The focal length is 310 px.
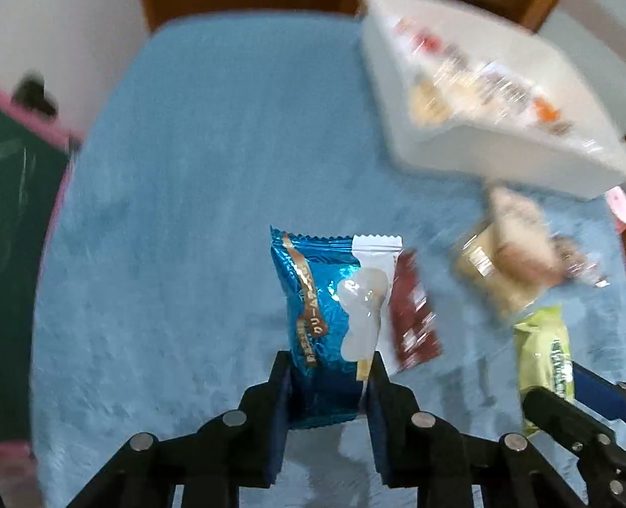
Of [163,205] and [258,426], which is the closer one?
[258,426]

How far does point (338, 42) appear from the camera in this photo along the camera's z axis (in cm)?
27.2

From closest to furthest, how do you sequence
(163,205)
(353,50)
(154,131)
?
(163,205)
(154,131)
(353,50)

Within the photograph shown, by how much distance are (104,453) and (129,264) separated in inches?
4.91

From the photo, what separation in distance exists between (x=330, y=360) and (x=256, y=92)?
22.8 cm

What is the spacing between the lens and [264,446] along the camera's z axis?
0.212 ft

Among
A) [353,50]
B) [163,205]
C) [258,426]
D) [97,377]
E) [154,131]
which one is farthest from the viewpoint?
[353,50]

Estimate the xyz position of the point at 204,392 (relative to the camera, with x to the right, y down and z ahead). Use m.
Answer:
(-0.062, 0.076, 0.153)

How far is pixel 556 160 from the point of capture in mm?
176

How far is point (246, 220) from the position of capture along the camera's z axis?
190mm

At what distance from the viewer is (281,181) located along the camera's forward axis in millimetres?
201

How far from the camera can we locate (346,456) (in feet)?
0.474

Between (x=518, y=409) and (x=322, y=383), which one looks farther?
(x=518, y=409)

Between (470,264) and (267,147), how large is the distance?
0.158 meters

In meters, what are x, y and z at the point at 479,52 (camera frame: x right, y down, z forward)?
(0.204, -0.263, 0.290)

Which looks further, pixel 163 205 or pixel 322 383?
pixel 163 205

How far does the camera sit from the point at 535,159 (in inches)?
7.12

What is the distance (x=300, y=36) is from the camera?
272 mm

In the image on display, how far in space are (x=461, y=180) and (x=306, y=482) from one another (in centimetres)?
23.2

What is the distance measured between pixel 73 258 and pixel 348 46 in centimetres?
31.4

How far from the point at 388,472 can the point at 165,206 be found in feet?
0.643

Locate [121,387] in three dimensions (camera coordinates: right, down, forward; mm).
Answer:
(-117, 77, 148)

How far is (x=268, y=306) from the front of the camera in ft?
0.565
